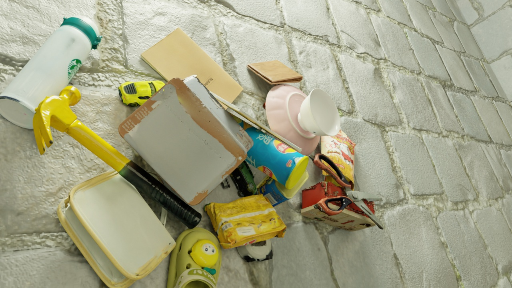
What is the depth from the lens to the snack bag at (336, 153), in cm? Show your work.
Edges: (336, 134), (335, 183)
Actual size parallel to the image plane ≈ 12.8 cm
Apparent size = √((336 − 335)² + (183 − 134)²) = 49 px
Focal length ≈ 370 px
Distance from the camera = focal length × actual size ÷ apparent size = 370 × 12.8 ÷ 49 = 96.7 cm
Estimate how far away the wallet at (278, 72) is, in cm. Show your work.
Edges: (247, 65), (302, 78)
Actual size parallel to the image plane ≈ 14.6 cm
Apparent size = √((302 − 247)² + (78 − 65)²) = 57 px
Distance from the camera = focal length × actual size ÷ apparent size = 370 × 14.6 ÷ 57 = 94.8 cm
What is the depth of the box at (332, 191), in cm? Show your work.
Edges: (302, 200), (375, 224)
Actual size parallel to the image plane ≈ 17.8 cm
Apparent size = √((375 − 302)² + (224 − 200)²) = 77 px
Distance from the camera = focal length × actual size ÷ apparent size = 370 × 17.8 ÷ 77 = 85.5 cm
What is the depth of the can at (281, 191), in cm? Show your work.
Edges: (256, 187), (306, 179)
Actual size parallel to the image plane ≈ 10.7 cm
Apparent size = √((306 − 256)² + (187 − 179)²) = 51 px
Distance from the camera = focal length × actual size ÷ apparent size = 370 × 10.7 ÷ 51 = 77.6 cm
